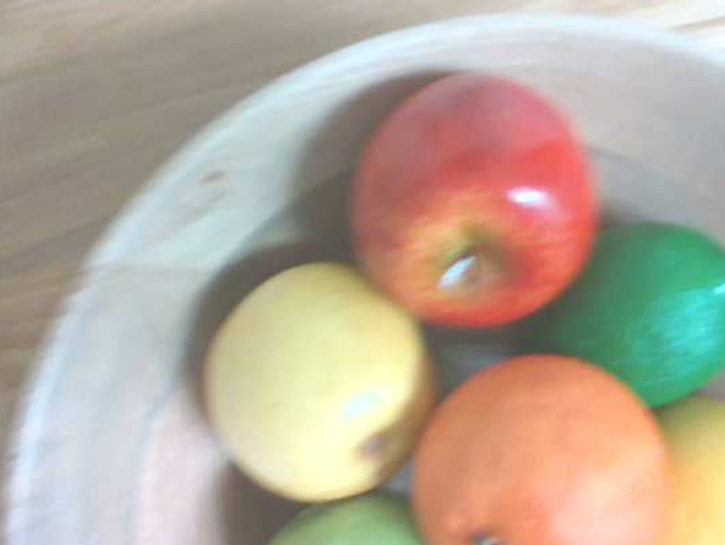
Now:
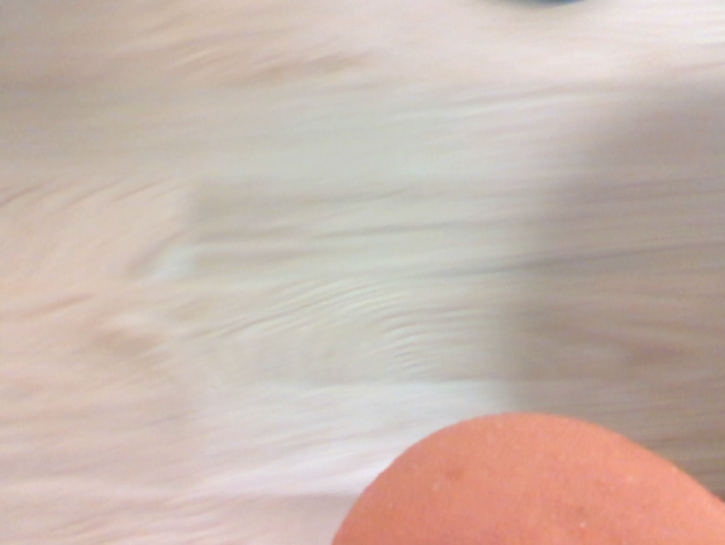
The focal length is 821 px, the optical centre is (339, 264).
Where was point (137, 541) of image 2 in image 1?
out of view
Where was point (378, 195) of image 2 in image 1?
out of view
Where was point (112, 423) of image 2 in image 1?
out of view
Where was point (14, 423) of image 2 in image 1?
out of view
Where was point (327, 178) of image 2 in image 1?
out of view
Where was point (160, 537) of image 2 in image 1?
out of view
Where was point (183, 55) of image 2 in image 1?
out of view
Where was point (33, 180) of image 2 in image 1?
out of view
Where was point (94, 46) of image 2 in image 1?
out of view
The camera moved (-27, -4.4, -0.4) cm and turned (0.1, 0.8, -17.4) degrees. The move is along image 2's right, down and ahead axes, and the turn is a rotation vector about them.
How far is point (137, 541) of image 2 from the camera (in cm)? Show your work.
In image 1: out of view, so can't triangulate
Estimated depth ≈ 36.8 cm
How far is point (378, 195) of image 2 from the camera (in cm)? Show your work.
In image 1: out of view, so can't triangulate
Estimated depth ≈ 39.5 cm
